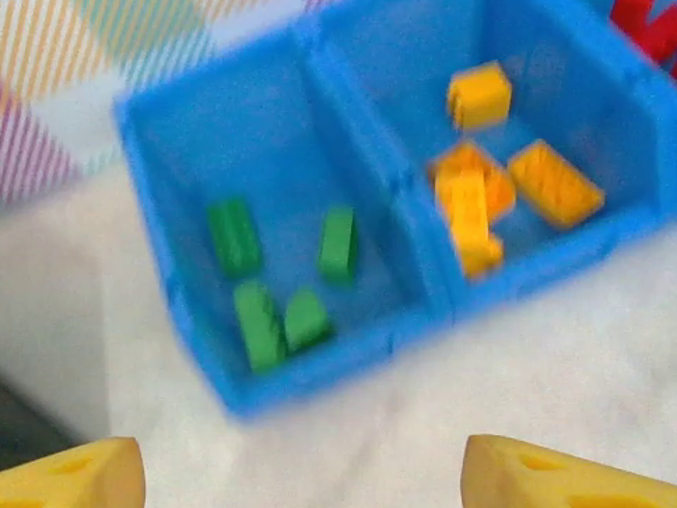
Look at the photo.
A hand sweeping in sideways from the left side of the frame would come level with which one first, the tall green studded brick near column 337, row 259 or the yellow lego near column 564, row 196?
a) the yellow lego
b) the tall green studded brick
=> b)
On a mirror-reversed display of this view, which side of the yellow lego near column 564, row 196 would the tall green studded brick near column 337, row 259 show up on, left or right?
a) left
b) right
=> b)
